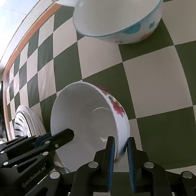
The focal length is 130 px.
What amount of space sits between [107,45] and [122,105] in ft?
0.316

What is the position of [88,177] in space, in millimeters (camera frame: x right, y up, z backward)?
(-7, -45, -62)

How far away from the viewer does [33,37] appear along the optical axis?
13.85 inches

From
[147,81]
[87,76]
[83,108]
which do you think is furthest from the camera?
[87,76]

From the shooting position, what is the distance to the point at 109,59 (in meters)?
0.185

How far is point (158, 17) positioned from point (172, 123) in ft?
0.415

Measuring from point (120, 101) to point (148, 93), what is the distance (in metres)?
0.041

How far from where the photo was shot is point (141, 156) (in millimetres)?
81

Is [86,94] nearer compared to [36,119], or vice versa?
[86,94]

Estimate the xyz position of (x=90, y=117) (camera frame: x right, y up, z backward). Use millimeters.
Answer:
(-12, -29, -184)

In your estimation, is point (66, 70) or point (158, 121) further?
point (66, 70)

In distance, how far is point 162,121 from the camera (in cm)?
14.0

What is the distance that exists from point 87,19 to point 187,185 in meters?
0.193

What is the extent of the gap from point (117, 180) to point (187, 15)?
279 millimetres

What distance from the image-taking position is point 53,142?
140 millimetres

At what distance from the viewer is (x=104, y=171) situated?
0.069m

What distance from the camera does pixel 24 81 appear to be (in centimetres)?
36.2

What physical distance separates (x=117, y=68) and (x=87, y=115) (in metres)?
0.080

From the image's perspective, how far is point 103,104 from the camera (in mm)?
171

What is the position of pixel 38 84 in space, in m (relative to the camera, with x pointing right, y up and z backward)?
(-0.156, 0.036, -0.302)

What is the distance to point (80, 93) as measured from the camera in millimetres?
156

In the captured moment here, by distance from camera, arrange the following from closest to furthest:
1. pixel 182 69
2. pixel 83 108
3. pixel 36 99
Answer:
pixel 182 69, pixel 83 108, pixel 36 99

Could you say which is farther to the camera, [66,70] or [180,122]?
[66,70]
